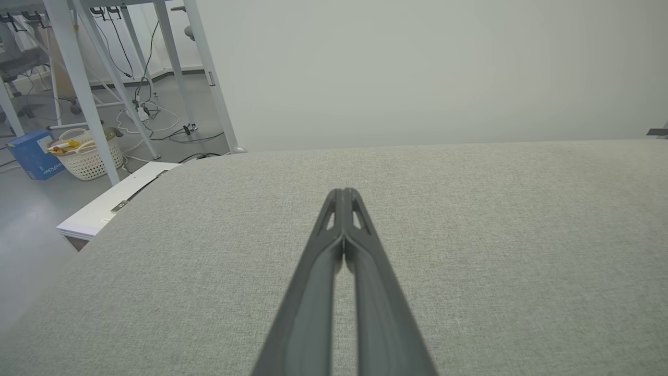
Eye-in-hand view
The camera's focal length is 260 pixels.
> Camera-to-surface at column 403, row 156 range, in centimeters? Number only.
42.9
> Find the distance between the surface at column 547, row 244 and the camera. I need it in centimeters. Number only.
25.5
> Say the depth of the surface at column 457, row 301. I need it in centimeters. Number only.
21.8
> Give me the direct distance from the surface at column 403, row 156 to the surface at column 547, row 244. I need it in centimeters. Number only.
22.8
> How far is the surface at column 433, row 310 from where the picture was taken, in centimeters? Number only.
21.3
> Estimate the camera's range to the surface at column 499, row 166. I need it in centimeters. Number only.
37.8
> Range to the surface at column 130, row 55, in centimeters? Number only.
214.4
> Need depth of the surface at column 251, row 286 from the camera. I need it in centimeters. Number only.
24.2
